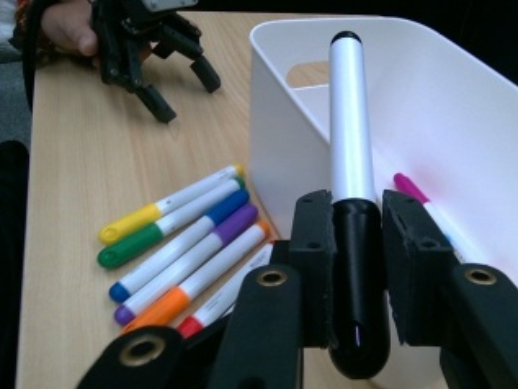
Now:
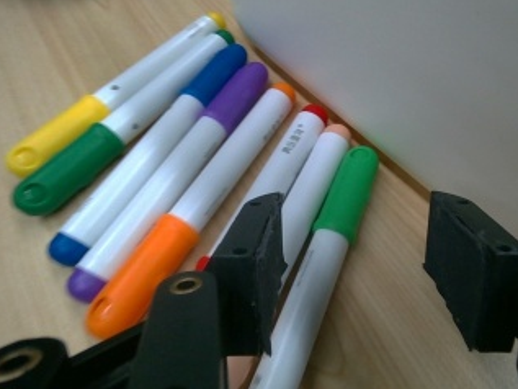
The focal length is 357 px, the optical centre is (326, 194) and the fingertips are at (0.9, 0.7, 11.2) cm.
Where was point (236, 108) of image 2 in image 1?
[232, 231]
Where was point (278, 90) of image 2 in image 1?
[259, 227]
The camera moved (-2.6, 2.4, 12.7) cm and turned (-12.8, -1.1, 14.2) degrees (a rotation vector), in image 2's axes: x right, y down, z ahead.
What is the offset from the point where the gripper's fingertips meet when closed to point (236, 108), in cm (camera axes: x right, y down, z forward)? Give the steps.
Same point in image 1: (232, 231)
Lens distortion: small
Without the rotation = (232, 231) rotated by (12.8, 1.1, -14.2) degrees = (242, 173)
Shift in y = 173 - 108 = 65 px
Pixels from centre = 173 - 194 = -21 px
Depth = (focal length × move down - pixels from centre × move ahead) / shift = (357 × 2.4 - (-21) × 12.7) / 65 = (856.8 - (-266.7)) / 65 = 1123.5 / 65 = 17.3 cm
Right of the camera = (x - centre x) × depth / focal length = (236 - 326) × 17.3 / 357 = -4.4 cm
Down from the camera = (y - centre y) × depth / focal length = (108 - 194) × 17.3 / 357 = -4.2 cm
Offset = (right, down, depth) - fingertips = (-4.4, -4.2, 17.3) - (0.9, 0.7, 11.2) = (-5.3, -4.9, 6.1) cm
If I closed now, would that point be between the fingertips? no
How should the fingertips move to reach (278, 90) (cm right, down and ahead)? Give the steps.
Same point in image 1: (259, 227)
Lens distortion: small
Without the rotation = (259, 227) rotated by (12.8, 1.1, -14.2) degrees = (266, 162)
Shift in y = 162 - 90 = 72 px
Pixels from centre = 162 - 194 = -32 px
Depth = (focal length × move down - pixels from centre × move ahead) / shift = (357 × 2.4 - (-32) × 12.7) / 72 = (856.8 - (-406.4)) / 72 = 1263.2 / 72 = 17.5 cm
Right of the camera = (x - centre x) × depth / focal length = (278 - 326) × 17.5 / 357 = -2.4 cm
Down from the camera = (y - centre y) × depth / focal length = (90 - 194) × 17.5 / 357 = -5.1 cm
Offset = (right, down, depth) - fingertips = (-2.4, -5.1, 17.5) - (0.9, 0.7, 11.2) = (-3.3, -5.8, 6.3) cm
If I closed now, would that point be between the fingertips? no
